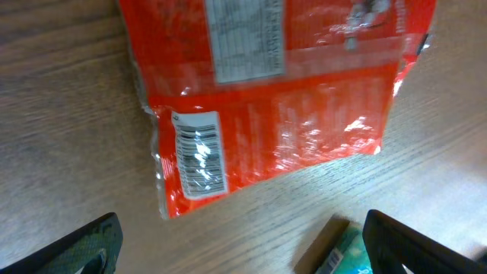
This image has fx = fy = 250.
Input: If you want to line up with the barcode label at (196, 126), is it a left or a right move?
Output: left
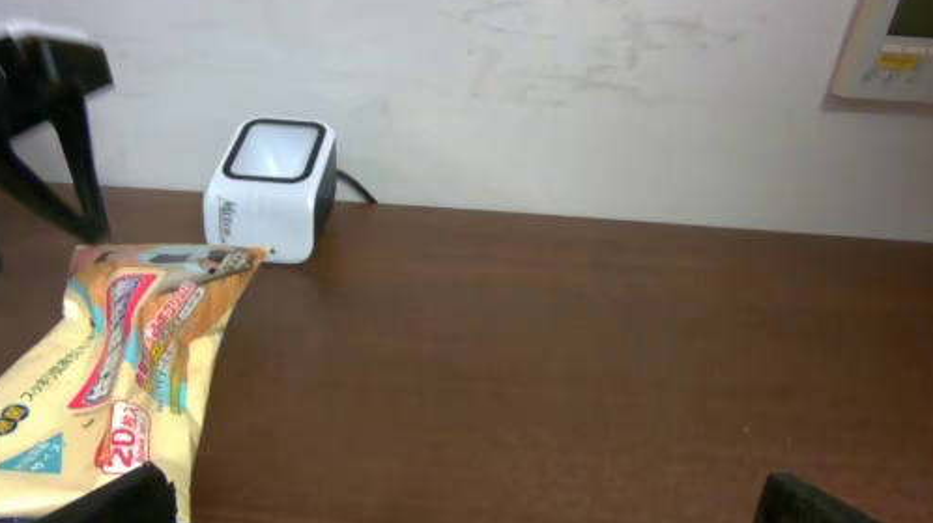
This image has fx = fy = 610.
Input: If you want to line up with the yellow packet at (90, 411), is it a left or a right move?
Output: left
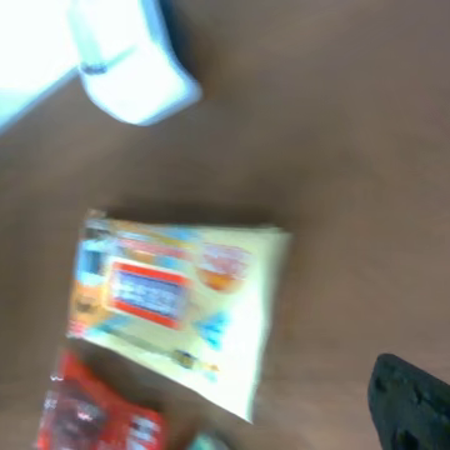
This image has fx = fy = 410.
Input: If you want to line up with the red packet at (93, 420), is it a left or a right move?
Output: left
